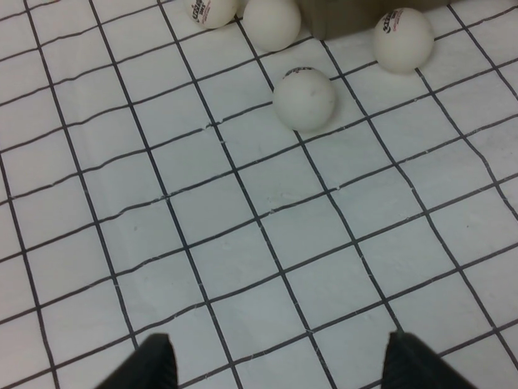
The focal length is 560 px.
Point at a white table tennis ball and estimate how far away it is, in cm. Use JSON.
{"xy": [403, 30], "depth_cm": 36.1}
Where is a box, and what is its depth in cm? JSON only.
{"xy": [322, 19], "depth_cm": 37.9}
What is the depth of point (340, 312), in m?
0.33
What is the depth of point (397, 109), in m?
0.38
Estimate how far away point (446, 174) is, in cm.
35.7
